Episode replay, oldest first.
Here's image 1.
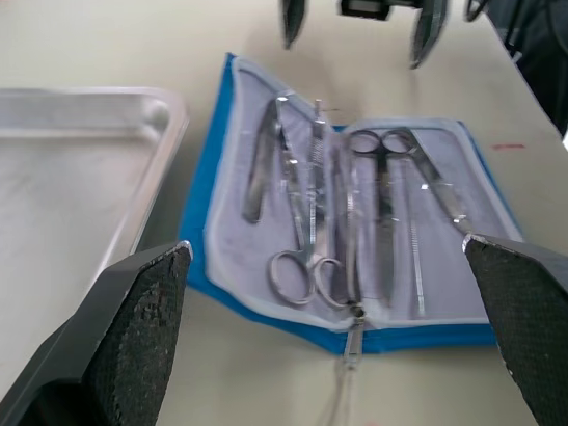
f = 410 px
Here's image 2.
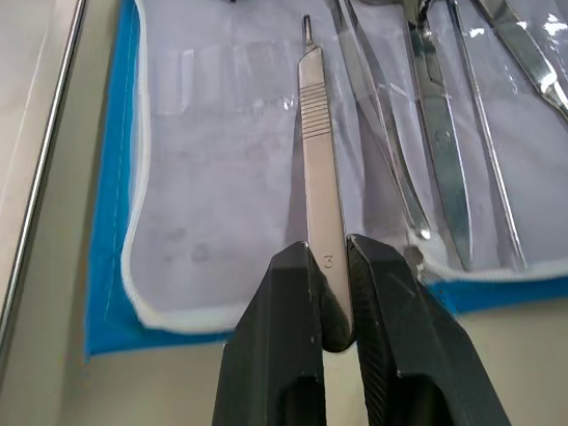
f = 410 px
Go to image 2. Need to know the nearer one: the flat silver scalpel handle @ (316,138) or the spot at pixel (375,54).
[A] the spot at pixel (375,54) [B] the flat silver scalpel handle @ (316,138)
[B] the flat silver scalpel handle @ (316,138)
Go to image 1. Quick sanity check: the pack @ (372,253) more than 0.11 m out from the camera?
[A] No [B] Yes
[B] Yes
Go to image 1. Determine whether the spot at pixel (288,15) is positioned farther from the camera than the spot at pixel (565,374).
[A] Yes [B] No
[A] Yes
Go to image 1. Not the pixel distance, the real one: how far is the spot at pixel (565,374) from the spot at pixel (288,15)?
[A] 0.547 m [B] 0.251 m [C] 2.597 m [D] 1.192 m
[B] 0.251 m
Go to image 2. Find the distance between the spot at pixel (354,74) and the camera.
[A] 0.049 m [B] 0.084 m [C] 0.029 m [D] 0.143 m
[D] 0.143 m
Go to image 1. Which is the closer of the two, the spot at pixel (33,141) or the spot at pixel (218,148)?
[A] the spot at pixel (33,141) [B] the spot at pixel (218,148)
[B] the spot at pixel (218,148)
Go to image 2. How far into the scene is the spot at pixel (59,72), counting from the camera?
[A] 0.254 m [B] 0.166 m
[B] 0.166 m
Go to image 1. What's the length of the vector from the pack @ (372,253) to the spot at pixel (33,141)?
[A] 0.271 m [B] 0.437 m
[A] 0.271 m
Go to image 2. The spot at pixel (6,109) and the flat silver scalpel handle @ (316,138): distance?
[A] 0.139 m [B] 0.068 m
[A] 0.139 m
